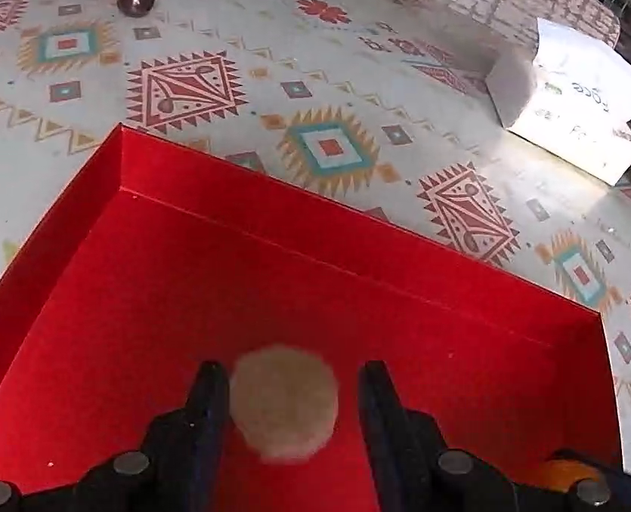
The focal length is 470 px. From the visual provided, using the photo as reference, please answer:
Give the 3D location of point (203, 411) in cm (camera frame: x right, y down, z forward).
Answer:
(-2.4, 3.3, 9.3)

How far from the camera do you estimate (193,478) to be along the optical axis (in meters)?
0.074

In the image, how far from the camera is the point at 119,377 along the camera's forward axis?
14.0cm

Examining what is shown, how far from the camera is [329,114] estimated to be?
279 millimetres

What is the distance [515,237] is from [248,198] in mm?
173

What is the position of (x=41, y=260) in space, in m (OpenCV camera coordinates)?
(-0.089, 0.002, 0.133)

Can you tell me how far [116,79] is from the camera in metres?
0.236

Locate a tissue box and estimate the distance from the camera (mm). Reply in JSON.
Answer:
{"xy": [570, 100], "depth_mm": 323}

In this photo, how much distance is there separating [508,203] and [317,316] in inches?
6.93

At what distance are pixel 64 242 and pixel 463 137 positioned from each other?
277mm

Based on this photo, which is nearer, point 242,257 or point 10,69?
point 242,257

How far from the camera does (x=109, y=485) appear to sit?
0.068m

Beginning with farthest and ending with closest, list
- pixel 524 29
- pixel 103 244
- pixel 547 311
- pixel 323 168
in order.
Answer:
1. pixel 524 29
2. pixel 323 168
3. pixel 547 311
4. pixel 103 244

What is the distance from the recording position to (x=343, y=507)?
0.453ft

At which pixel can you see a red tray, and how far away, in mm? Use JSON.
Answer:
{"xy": [298, 273], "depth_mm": 190}

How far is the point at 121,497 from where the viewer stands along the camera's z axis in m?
0.066

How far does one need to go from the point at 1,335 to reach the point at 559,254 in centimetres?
30.2

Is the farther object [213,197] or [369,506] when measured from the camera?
[213,197]

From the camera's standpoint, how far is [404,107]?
0.317 m
